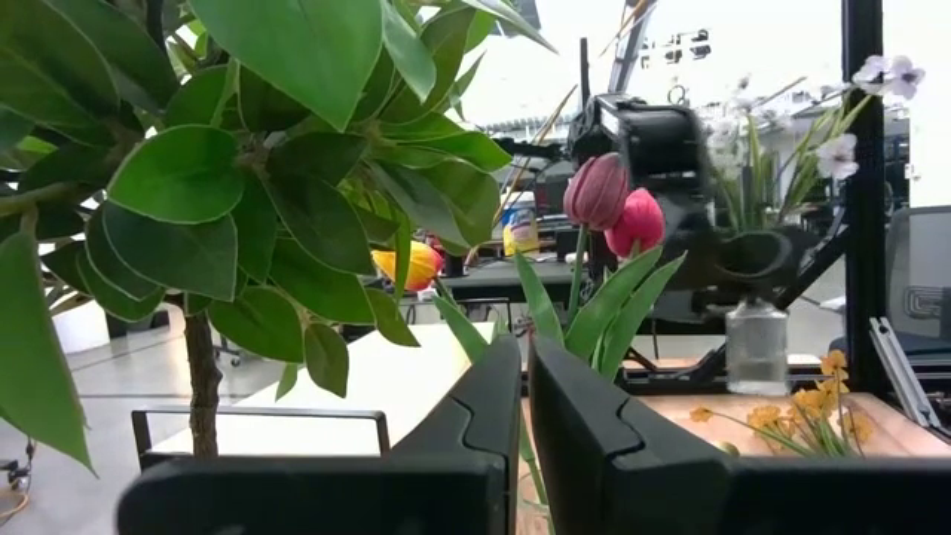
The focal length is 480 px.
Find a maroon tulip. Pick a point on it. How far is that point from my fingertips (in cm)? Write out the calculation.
Where the fingertips would meet: at (524, 355), depth ≈ 11.0 cm
Maroon tulip: at (596, 192), depth ≈ 29.2 cm
Forward = object depth − fingertip depth = 29.2 − 11.0 = 18.2 cm
Right of the fingertips ≈ 6.1 cm
Down from the fingertips ≈ -6.7 cm
Total distance = √(forward² + right² + down²) = √(18.2² + 6.1² + (-6.7)²) = 20.3 cm
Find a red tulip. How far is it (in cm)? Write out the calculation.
Location: (639, 228)
Opposite edges: (620, 257), (655, 201)
Size in pixels = √((655 − 620)² + (257 − 201)²) = 66 px
True size ≈ 4.0 cm
Depth = focal length × true size / size in pixels = 480 × 4.0 / 66 = 29.1 cm
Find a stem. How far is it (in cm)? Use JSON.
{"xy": [205, 373], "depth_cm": 16.7}
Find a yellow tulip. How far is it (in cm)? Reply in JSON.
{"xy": [424, 257], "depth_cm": 32.3}
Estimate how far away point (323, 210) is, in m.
0.104
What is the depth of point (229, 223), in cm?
8.6
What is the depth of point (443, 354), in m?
0.562
